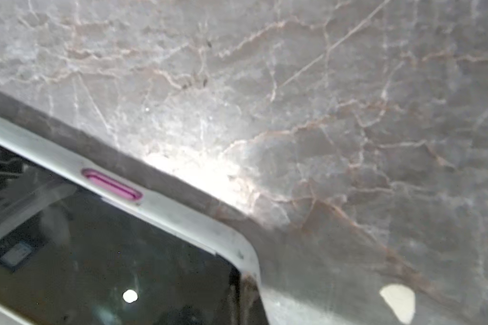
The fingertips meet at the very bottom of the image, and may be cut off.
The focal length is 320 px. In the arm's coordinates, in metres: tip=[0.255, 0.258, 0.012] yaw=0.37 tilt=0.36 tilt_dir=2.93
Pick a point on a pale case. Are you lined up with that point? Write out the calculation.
Pale case: at (192, 218)
Spot straight below the gripper: (247, 278)
Gap right in the image ≈ -0.015 m
Gap up in the image ≈ 0.021 m
Image right, in the arm's axes = (cos(yaw), sin(yaw)) = (cos(0.37), sin(0.37)) = (0.932, 0.362)
Image up, in the arm's axes = (-sin(yaw), cos(yaw)) = (-0.362, 0.932)
Move = gap right × image right + gap up × image up = -0.015 × (0.932, 0.362) + 0.021 × (-0.362, 0.932) = (-0.022, 0.014) m
Goal = tip + move = (0.255, 0.258) + (-0.022, 0.014) = (0.233, 0.272) m
Length of the move = √((-0.022)² + 0.014²) = 0.026 m
Lined up (within 0.02 m)? 0.026 ≥ 0.02, so no
